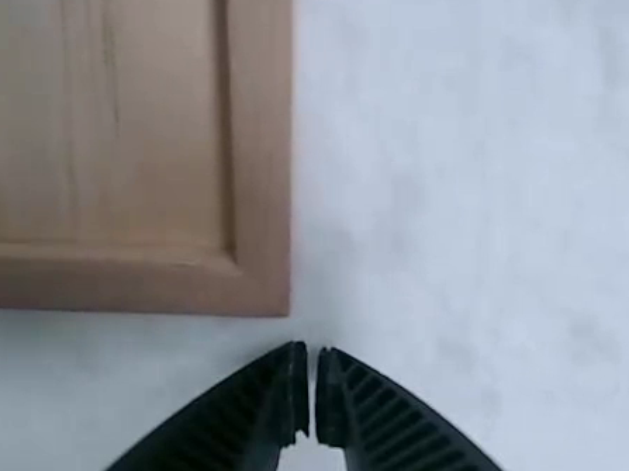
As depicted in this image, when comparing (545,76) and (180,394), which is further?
(180,394)

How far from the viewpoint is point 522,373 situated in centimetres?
12.5

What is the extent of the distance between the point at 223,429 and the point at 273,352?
0.023m

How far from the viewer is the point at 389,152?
111mm

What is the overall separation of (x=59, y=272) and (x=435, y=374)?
0.074 metres

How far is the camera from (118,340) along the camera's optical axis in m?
0.126

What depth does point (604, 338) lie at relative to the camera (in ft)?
0.398

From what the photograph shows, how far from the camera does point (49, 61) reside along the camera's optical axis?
0.106 m

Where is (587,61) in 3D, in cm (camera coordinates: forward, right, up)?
(10.5, 4.5, 2.9)

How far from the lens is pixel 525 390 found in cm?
12.6

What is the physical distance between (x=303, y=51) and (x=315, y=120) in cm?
1.1

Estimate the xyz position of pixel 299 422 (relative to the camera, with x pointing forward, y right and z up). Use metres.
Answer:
(0.115, -0.003, -0.034)

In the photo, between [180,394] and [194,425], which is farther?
[180,394]

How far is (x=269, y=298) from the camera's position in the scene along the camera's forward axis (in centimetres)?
11.6

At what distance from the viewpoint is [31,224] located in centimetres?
11.6

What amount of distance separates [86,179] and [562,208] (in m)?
0.084

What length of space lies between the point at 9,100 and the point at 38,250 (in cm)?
2.6

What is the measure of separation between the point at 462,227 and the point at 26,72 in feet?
0.257

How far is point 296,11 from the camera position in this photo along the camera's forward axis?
4.11 inches

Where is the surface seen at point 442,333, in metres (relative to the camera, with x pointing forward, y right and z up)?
(0.123, 0.025, -0.019)
